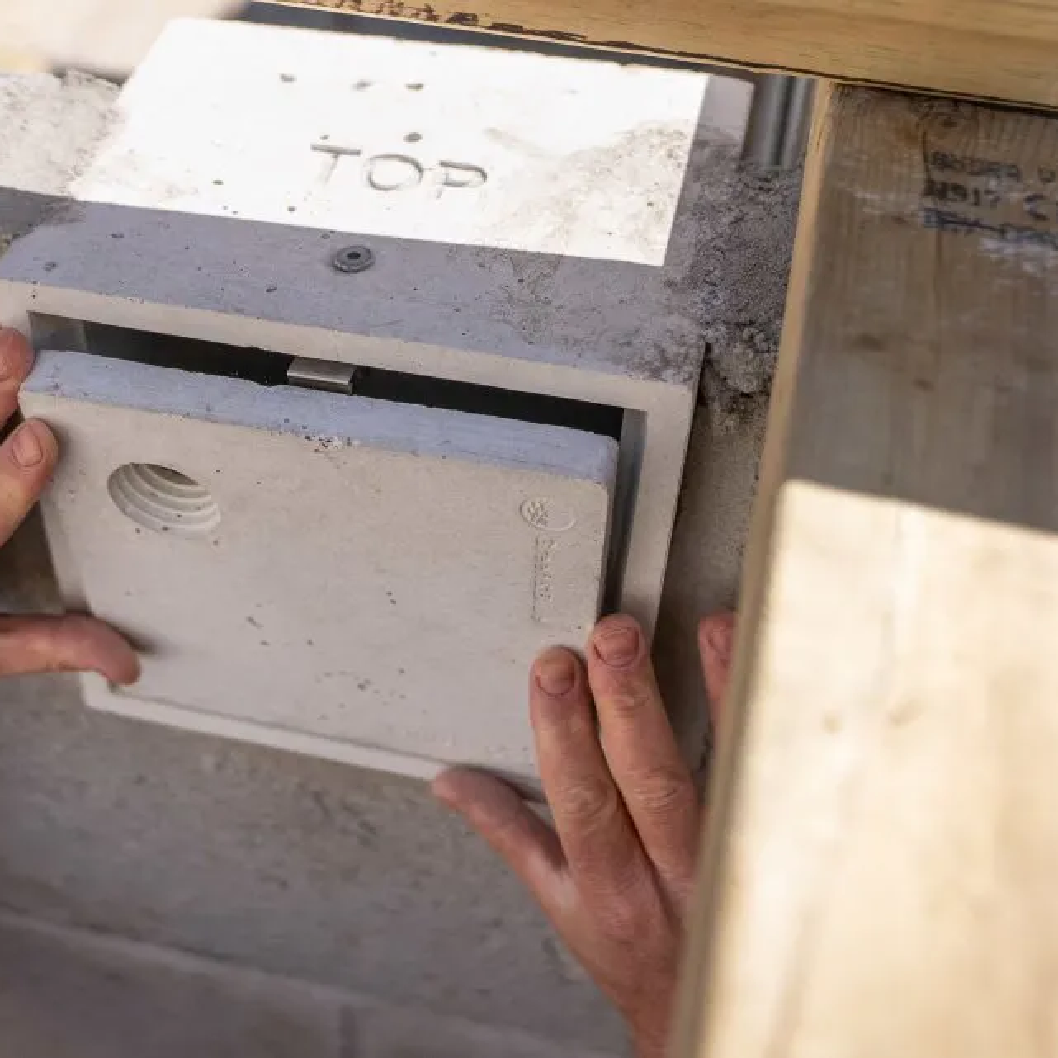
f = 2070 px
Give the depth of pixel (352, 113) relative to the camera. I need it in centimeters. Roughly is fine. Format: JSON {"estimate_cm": 86}
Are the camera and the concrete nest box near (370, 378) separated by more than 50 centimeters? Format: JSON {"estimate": true}
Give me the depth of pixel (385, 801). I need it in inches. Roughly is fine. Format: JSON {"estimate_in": 41}
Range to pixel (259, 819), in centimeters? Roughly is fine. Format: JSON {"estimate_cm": 109}
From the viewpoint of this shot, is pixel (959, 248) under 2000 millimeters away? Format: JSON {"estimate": true}
